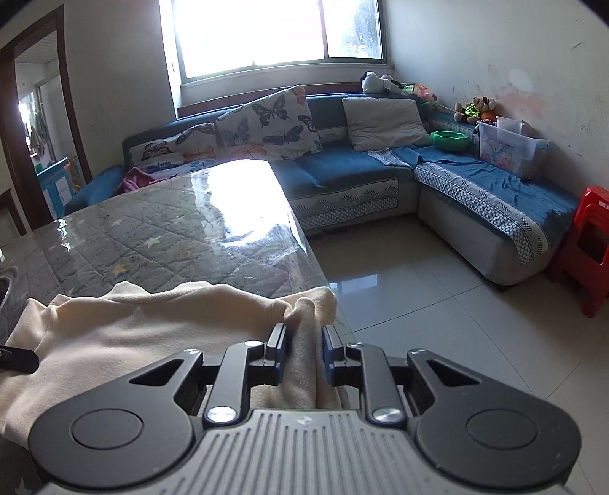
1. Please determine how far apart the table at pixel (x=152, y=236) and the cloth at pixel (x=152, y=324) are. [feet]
About 0.6 ft.
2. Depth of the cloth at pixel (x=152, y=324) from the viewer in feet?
About 0.5 ft.
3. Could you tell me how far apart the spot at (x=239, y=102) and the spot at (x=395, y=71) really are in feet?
About 5.1 ft.
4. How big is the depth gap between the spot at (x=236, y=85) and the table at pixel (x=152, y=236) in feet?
About 5.7 ft.
